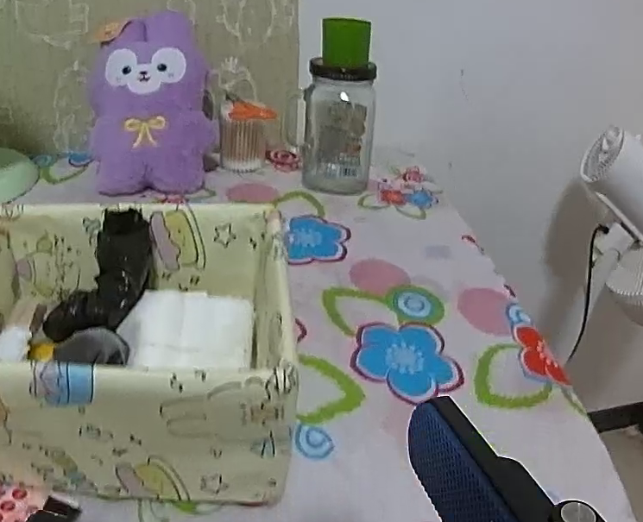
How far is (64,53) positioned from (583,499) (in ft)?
2.279

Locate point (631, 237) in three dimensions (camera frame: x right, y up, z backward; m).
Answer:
(0.448, 0.029, -0.666)

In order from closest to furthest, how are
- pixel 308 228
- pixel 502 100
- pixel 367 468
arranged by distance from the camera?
pixel 367 468 < pixel 308 228 < pixel 502 100

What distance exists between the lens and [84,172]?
0.588 m

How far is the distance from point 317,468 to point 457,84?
0.567 metres

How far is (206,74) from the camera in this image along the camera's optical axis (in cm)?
56.5

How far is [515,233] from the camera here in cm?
82.7

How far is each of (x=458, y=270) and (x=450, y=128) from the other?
31.4 centimetres

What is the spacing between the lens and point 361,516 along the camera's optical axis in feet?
0.844

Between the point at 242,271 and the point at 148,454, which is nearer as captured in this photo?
the point at 148,454

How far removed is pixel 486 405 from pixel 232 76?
1.614 feet

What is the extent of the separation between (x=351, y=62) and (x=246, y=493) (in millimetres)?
421

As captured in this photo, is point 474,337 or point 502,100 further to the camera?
point 502,100

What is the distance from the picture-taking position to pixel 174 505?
24.7 cm

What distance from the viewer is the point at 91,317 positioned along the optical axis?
11.30 inches

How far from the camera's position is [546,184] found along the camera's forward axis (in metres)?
0.789

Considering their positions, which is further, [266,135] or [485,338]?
[266,135]

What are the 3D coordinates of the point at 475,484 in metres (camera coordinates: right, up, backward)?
(0.030, -0.039, -0.087)

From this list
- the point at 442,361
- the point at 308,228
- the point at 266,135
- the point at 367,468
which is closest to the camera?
the point at 367,468

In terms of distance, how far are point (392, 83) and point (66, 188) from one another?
432mm

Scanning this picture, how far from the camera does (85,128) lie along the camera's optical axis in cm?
63.2

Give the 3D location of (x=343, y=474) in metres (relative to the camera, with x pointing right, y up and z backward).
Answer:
(0.016, -0.117, -0.279)

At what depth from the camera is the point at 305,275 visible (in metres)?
0.440
